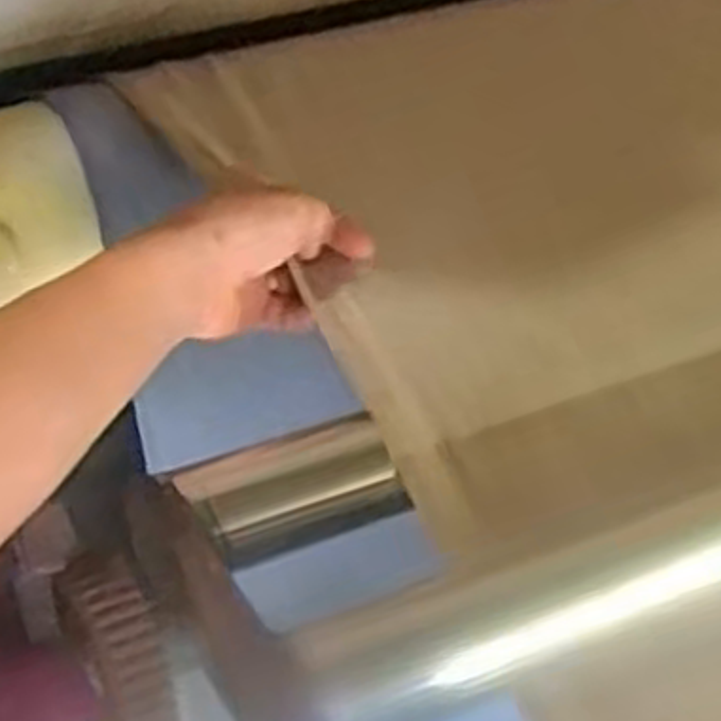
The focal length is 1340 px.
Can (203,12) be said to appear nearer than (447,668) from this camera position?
No

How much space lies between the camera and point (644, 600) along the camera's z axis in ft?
1.780

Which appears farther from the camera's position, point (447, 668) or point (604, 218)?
point (604, 218)

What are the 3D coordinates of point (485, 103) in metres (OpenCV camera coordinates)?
(0.074, -0.153, 0.808)

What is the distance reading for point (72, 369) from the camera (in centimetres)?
48.3

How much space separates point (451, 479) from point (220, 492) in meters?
0.102

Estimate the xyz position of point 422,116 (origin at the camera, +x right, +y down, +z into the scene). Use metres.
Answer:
(0.036, -0.143, 0.789)

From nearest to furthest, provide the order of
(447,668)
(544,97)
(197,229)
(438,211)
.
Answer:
1. (447,668)
2. (197,229)
3. (438,211)
4. (544,97)

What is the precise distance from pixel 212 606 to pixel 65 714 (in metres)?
0.068

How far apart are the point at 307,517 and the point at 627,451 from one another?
154 millimetres

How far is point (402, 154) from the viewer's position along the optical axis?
29.82 inches

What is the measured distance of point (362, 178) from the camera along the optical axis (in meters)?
0.734

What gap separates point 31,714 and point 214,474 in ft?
0.434

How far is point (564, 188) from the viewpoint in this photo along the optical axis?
0.743 meters

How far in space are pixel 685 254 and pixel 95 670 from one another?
0.384 meters

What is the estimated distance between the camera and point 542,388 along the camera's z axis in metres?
0.616

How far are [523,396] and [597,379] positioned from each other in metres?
0.040

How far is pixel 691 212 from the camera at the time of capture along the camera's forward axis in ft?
2.418

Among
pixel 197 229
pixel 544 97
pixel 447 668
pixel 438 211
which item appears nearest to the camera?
pixel 447 668

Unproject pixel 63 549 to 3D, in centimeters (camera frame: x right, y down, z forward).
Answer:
(-11.0, 7.0, 49.1)

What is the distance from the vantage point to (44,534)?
1.601ft

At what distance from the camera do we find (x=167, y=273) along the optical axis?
0.544m
